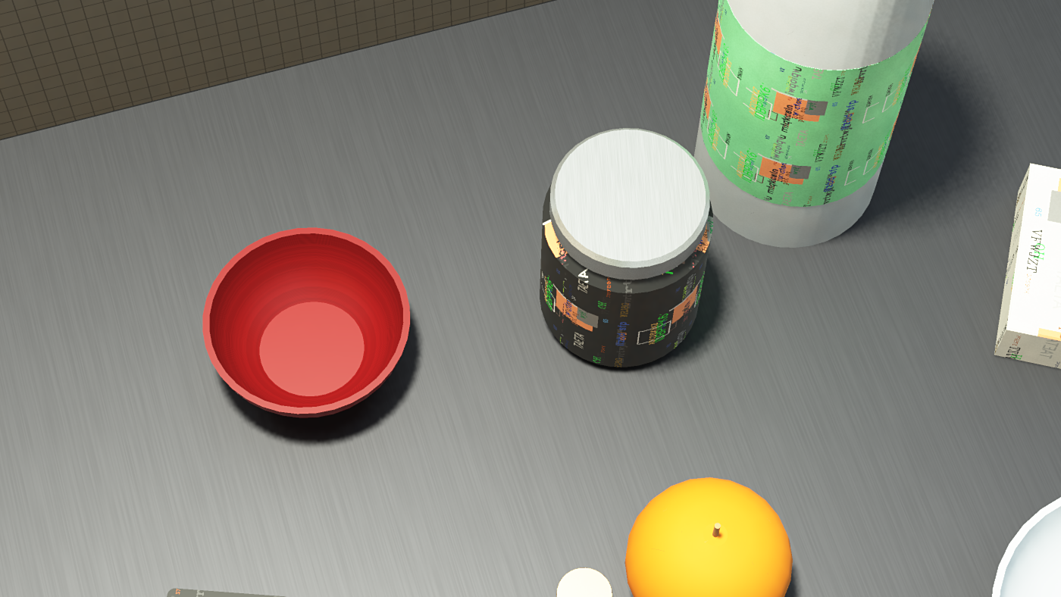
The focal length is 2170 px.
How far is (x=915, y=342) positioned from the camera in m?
1.003

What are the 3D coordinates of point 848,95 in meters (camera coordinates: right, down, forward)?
(0.133, -0.085, 0.904)

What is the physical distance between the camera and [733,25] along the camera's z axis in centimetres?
90.2

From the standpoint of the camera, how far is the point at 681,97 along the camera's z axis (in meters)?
1.060

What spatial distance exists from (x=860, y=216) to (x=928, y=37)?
4.33 inches

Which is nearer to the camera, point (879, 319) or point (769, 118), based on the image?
point (769, 118)

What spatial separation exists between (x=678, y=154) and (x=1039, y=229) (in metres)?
0.186

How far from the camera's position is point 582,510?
96.3 cm

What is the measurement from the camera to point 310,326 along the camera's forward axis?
0.997 m

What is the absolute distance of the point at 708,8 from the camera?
3.555 feet

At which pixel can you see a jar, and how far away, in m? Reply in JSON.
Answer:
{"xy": [624, 247], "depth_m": 0.908}

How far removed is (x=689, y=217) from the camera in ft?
3.002

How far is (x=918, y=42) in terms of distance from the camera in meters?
0.907

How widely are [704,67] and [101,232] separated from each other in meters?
0.303

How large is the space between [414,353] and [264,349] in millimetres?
69

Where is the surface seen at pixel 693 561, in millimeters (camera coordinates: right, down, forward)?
(67, 108, 887)

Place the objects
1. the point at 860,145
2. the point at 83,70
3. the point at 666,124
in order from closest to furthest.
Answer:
the point at 860,145 < the point at 666,124 < the point at 83,70

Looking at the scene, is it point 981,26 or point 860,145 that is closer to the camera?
point 860,145
